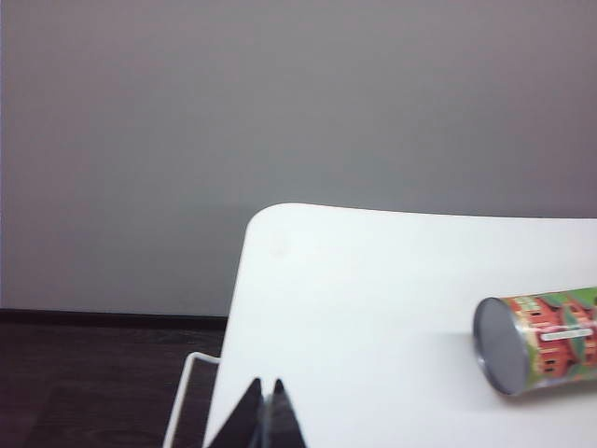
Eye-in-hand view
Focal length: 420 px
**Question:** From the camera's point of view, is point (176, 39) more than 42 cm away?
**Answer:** Yes.

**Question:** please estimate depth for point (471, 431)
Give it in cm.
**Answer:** 28.5

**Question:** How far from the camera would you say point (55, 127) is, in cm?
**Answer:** 81.8

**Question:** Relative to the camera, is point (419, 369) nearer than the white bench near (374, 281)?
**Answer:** Yes.

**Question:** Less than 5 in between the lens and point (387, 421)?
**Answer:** No.

